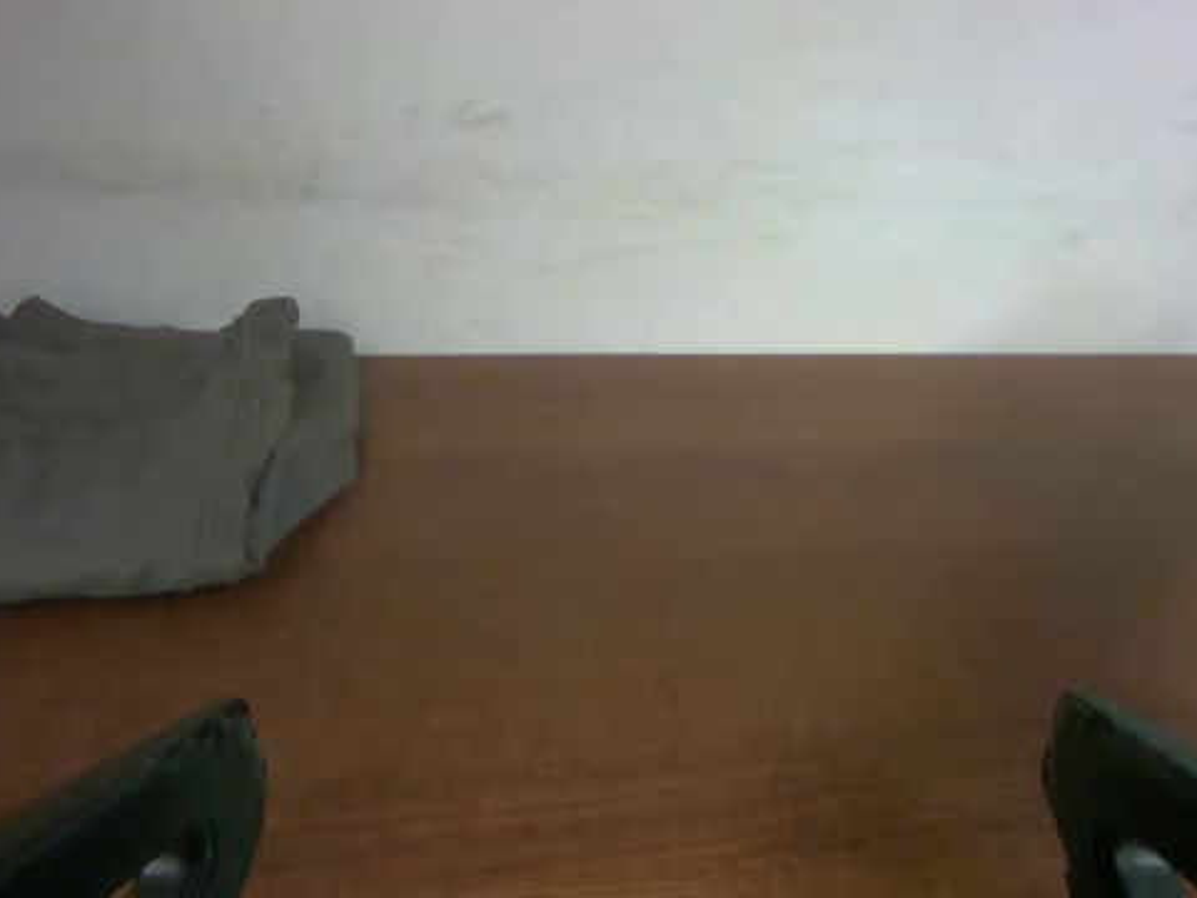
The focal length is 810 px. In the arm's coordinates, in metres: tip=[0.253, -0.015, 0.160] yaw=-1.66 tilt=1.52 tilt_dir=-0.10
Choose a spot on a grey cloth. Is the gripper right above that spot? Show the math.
Grey cloth: pixel (100, 460)
Where the gripper would land: below the image
Error right in the image ≈ -0.281 m
Error up in the image ≈ 0.294 m
Image right, in the arm's axes = (cos(yaw), sin(yaw)) = (cos(-1.66), sin(-1.66)) = (-0.089, -0.996)
Image up, in the arm's axes = (-sin(yaw), cos(yaw)) = (0.996, -0.089)
Move = error right * image right + error up * image up = -0.281 * (-0.089, -0.996) + 0.294 * (0.996, -0.089) = (0.318, 0.254) m
Target = tip + move = (0.253, -0.015) + (0.318, 0.254) = (0.571, 0.239) m
Distance to move = sqrt(0.318^2 + 0.254^2) = 0.407 m
Lined up (within 0.02 m)? 0.407 >= 0.02, so no
